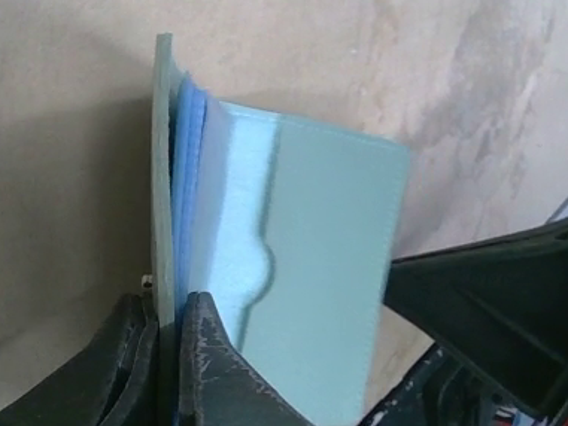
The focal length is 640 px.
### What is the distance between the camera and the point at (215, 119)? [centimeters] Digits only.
17.6

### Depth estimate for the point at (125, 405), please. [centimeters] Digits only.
7.9

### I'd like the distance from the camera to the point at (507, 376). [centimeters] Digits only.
24.9

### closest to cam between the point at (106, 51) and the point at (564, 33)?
point at (106, 51)

